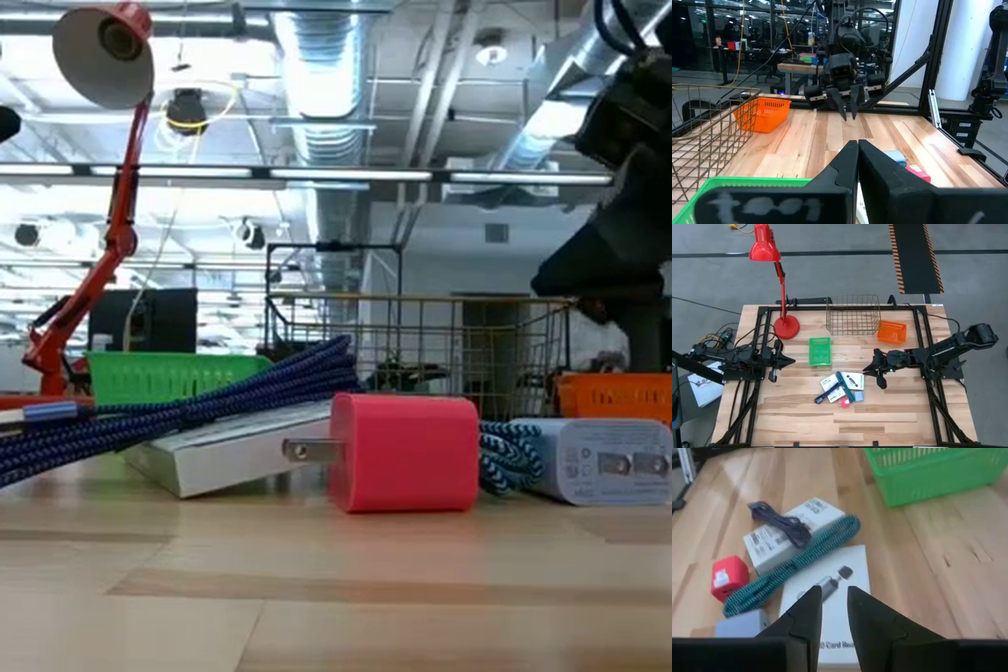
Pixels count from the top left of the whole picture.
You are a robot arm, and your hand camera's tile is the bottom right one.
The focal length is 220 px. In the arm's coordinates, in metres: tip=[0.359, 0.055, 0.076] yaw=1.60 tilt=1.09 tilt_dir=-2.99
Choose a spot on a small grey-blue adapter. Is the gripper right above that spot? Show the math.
Small grey-blue adapter: at (739, 626)
Going straight down, the gripper lands at: (853, 652)
Gap right in the image ≈ -0.097 m
Gap up in the image ≈ 0.023 m
Image right, in the arm's axes = (cos(yaw), sin(yaw)) = (cos(1.60), sin(1.60)) = (-0.029, 1.000)
Image up, in the arm's axes = (-sin(yaw), cos(yaw)) = (-1.000, -0.029)
Move = gap right × image right + gap up × image up = -0.097 × (-0.029, 1.000) + 0.023 × (-1.000, -0.029) = (-0.020, -0.098) m
Target = tip + move = (0.359, 0.055) + (-0.020, -0.098) = (0.339, -0.043) m
Length of the move = √((-0.020)² + (-0.098)²) = 0.100 m
Lined up (within 0.02 m)? 0.100 ≥ 0.02, so no
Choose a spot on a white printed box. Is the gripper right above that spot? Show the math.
White printed box: at (783, 534)
Going straight down, the gripper lands at: (853, 652)
Gap right in the image ≈ -0.062 m
Gap up in the image ≈ 0.126 m
Image right, in the arm's axes = (cos(yaw), sin(yaw)) = (cos(1.60), sin(1.60)) = (-0.029, 1.000)
Image up, in the arm's axes = (-sin(yaw), cos(yaw)) = (-1.000, -0.029)
Move = gap right × image right + gap up × image up = -0.062 × (-0.029, 1.000) + 0.126 × (-1.000, -0.029) = (-0.124, -0.066) m
Target = tip + move = (0.359, 0.055) + (-0.124, -0.066) = (0.235, -0.011) m
Length of the move = √((-0.124)² + (-0.066)²) = 0.140 m
Lined up (within 0.02 m)? 0.140 ≥ 0.02, so no
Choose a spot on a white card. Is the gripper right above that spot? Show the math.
White card: at (830, 592)
Going straight down, the gripper lands at: (853, 652)
Gap right in the image ≈ -0.015 m
Gap up in the image ≈ 0.050 m
Image right, in the arm's axes = (cos(yaw), sin(yaw)) = (cos(1.60), sin(1.60)) = (-0.029, 1.000)
Image up, in the arm's axes = (-sin(yaw), cos(yaw)) = (-1.000, -0.029)
Move = gap right × image right + gap up × image up = -0.015 × (-0.029, 1.000) + 0.050 × (-1.000, -0.029) = (-0.050, -0.016) m
Target = tip + move = (0.359, 0.055) + (-0.050, -0.016) = (0.309, 0.039) m
Length of the move = √((-0.050)² + (-0.016)²) = 0.052 m
Lined up (within 0.02 m)? 0.052 ≥ 0.02, so no
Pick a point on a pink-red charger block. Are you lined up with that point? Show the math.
Pink-red charger block: at (728, 578)
Going straight down, the gripper lands at: (853, 652)
Gap right in the image ≈ -0.119 m
Gap up in the image ≈ 0.075 m
Image right, in the arm's axes = (cos(yaw), sin(yaw)) = (cos(1.60), sin(1.60)) = (-0.029, 1.000)
Image up, in the arm's axes = (-sin(yaw), cos(yaw)) = (-1.000, -0.029)
Move = gap right × image right + gap up × image up = -0.119 × (-0.029, 1.000) + 0.075 × (-1.000, -0.029) = (-0.072, -0.121) m
Target = tip + move = (0.359, 0.055) + (-0.072, -0.121) = (0.287, -0.066) m
Length of the move = √((-0.072)² + (-0.121)²) = 0.141 m
Lined up (within 0.02 m)? 0.141 ≥ 0.02, so no
